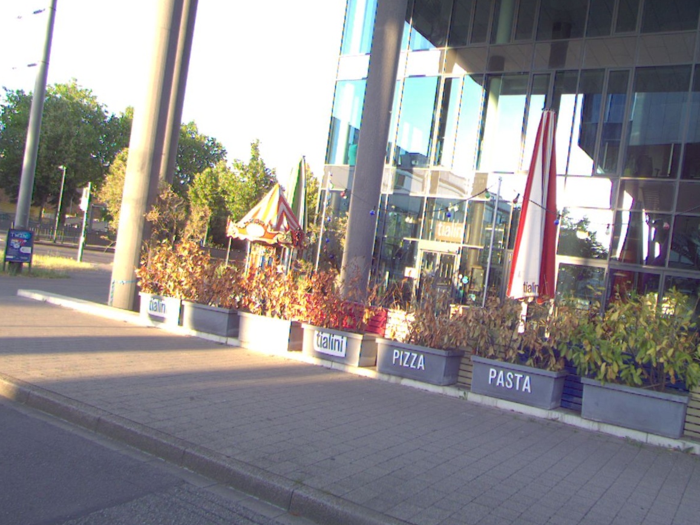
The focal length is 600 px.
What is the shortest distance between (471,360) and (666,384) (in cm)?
237

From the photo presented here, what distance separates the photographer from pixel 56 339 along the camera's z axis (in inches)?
323

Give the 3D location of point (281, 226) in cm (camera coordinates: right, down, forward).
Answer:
(-130, -67, 1190)

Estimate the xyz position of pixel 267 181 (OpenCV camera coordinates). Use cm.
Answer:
(-422, -405, 3201)

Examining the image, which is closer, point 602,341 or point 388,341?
point 602,341

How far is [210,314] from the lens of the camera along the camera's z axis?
30.7 ft

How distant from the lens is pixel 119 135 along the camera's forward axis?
73.0 metres

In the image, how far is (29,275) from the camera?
713 inches

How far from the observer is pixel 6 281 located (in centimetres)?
1614

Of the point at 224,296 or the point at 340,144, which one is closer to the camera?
the point at 224,296

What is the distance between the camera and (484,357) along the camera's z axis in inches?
274

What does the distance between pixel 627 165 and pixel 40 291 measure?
14.2 m

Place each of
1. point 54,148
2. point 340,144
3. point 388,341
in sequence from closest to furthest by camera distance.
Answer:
point 388,341
point 340,144
point 54,148

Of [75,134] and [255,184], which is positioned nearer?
[255,184]

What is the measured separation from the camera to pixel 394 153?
1816 cm

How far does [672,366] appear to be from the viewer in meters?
5.62

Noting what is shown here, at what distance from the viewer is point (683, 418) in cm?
546

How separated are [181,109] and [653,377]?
1188 centimetres

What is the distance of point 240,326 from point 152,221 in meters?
4.05

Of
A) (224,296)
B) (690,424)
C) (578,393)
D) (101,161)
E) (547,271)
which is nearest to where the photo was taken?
(690,424)

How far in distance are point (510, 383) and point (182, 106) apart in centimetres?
1075

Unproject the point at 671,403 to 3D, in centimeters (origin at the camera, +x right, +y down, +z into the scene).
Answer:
(314, 133, 552)

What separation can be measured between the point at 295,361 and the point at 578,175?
379 inches
